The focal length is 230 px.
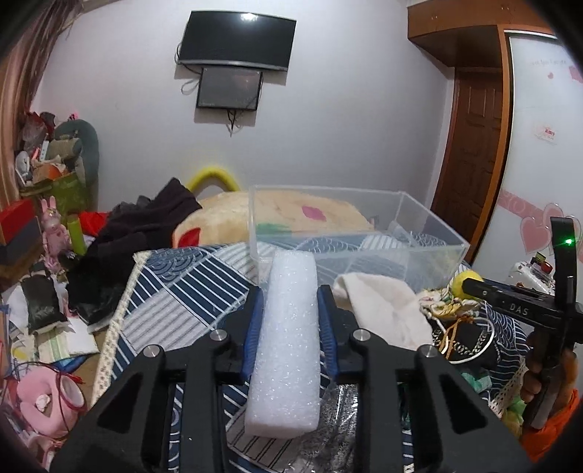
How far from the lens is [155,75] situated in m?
0.998

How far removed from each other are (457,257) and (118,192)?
182.7 centimetres

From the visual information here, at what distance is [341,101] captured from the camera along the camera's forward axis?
1445 mm

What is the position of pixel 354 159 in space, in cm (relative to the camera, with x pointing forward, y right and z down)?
(170.0, 50.3, -62.0)

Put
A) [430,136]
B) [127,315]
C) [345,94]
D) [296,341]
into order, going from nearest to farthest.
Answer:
[296,341] → [127,315] → [345,94] → [430,136]

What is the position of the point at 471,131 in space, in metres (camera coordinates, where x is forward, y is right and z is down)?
(1.449, 1.701, -0.989)

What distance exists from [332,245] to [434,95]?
2345mm

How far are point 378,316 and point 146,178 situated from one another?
1.651 meters

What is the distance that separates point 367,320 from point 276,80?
159.2cm

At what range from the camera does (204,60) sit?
101.8 cm

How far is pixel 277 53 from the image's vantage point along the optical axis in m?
1.122

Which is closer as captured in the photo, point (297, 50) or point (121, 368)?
point (121, 368)

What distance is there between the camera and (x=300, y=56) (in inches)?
47.74

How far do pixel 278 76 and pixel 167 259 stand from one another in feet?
4.922

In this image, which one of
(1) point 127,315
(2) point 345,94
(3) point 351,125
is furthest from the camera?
(3) point 351,125

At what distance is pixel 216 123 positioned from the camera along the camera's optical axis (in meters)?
1.298

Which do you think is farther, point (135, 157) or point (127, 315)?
point (135, 157)

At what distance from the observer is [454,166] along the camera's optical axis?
172.0 centimetres

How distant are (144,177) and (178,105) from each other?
0.550m

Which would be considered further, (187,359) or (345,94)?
(345,94)

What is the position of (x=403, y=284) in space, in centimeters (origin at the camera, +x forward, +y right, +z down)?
(19.8, 10.9, 4.6)

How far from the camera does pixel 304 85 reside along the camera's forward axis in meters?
1.324

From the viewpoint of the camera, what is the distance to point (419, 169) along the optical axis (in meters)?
1.934
